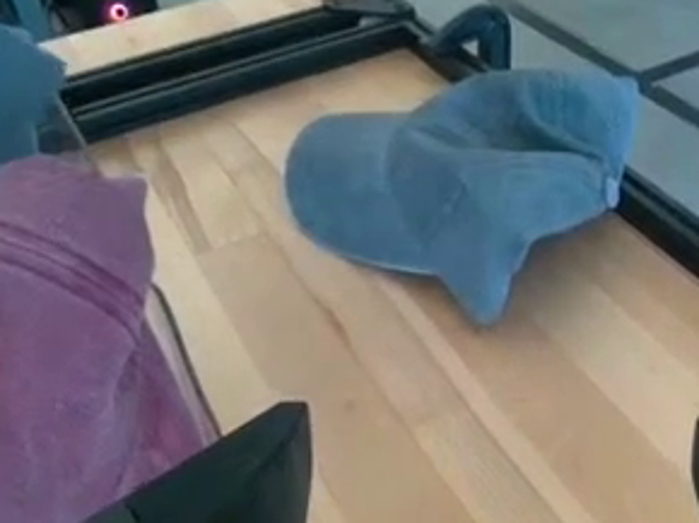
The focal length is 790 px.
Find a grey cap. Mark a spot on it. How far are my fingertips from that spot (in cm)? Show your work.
Where the fingertips would meet: pixel (508, 455), depth ≈ 10.9 cm
Grey cap: pixel (430, 189), depth ≈ 41.5 cm
Forward = object depth - fingertip depth = 41.5 - 10.9 = 30.6 cm
Right of the fingertips ≈ -1.1 cm
Down from the fingertips ≈ -8.8 cm
Distance = sqrt(forward^2 + right^2 + down^2) = sqrt(30.6^2 + (-1.1)^2 + (-8.8)^2) = 31.9 cm
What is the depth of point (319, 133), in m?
0.500
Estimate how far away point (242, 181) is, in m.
0.527
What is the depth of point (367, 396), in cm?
39.4
